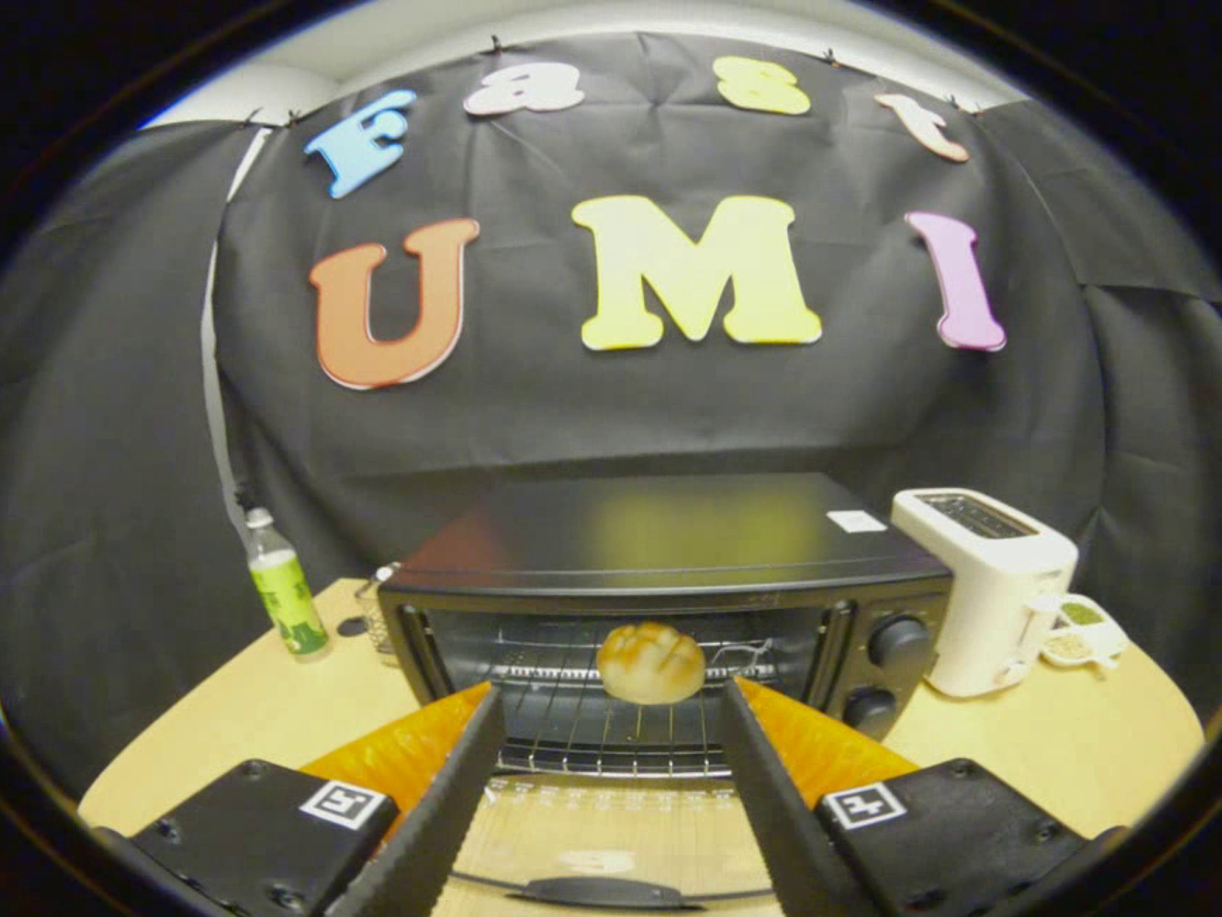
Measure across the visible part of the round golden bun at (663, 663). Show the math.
Actual size: about 7.2 cm
Edge pixels: (596, 663), (705, 663)
Size in pixels = 705 - 596 = 109 px
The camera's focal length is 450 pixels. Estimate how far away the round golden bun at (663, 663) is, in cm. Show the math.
Depth = focal length * actual size / size in pixels = 450 * 7.2 / 109 = 29.7 cm
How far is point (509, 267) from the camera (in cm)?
56.1
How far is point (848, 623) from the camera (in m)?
0.211
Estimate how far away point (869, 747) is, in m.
0.088
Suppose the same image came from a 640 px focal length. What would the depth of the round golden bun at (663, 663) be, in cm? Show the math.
Depth = focal length * actual size / size in pixels = 640 * 7.2 / 109 = 42.3 cm
